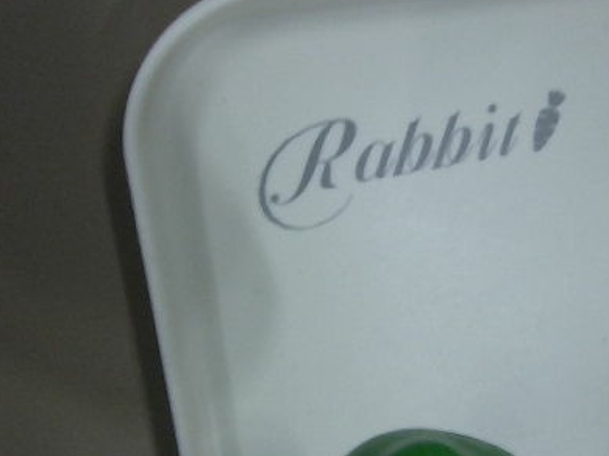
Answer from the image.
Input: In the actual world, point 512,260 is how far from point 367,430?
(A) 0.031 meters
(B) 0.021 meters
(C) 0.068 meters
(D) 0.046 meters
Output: C
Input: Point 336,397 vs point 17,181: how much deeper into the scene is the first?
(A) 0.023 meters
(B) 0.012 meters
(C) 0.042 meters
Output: C
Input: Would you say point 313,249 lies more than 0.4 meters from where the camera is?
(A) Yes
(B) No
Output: B
